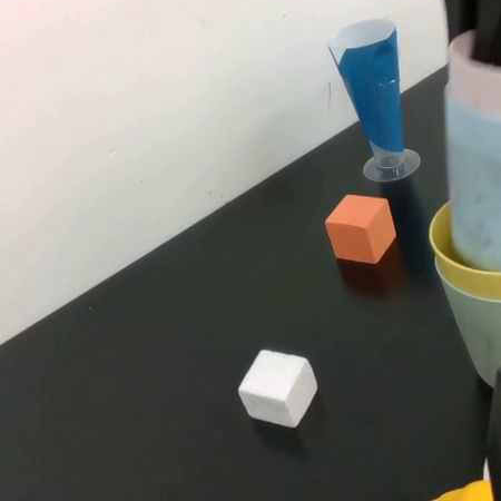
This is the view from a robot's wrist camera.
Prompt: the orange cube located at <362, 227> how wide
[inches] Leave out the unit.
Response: 2

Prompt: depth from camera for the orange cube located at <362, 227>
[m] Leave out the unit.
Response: 0.48

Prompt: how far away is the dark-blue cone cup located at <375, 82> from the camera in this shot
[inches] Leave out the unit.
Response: 21

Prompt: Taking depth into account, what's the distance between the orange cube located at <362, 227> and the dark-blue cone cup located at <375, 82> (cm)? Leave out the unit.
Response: 13

